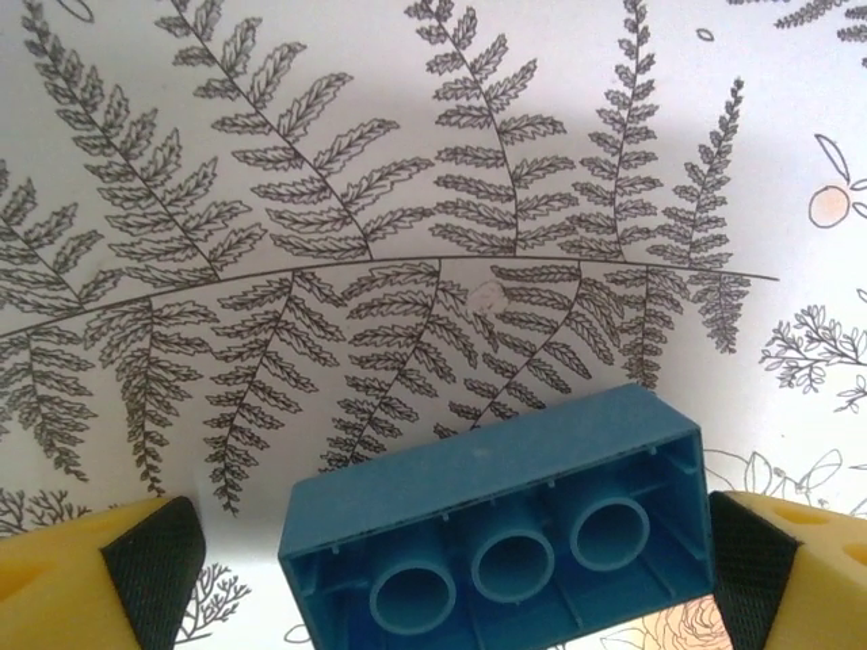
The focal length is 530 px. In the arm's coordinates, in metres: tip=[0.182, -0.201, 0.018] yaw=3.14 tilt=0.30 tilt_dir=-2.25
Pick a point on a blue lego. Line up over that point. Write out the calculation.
Blue lego: pixel (549, 527)
Where the gripper would land: (448, 518)
Offset right in the image ≈ 0.014 m
Offset up in the image ≈ 0.003 m
Image right, in the arm's axes = (cos(yaw), sin(yaw)) = (cos(3.14), sin(3.14)) = (-1.000, 0.002)
Image up, in the arm's axes = (-sin(yaw), cos(yaw)) = (-0.002, -1.000)
Move = offset right × image right + offset up × image up = 0.014 × (-1.000, 0.002) + 0.003 × (-0.002, -1.000) = (-0.014, -0.003) m
New position = tip + move = (0.182, -0.201) + (-0.014, -0.003) = (0.168, -0.204) m
Length of the move = √((-0.014)² + (-0.003)²) = 0.014 m
Lined up before the move (within 0.02 m)? 0.014 < 0.02, so yes
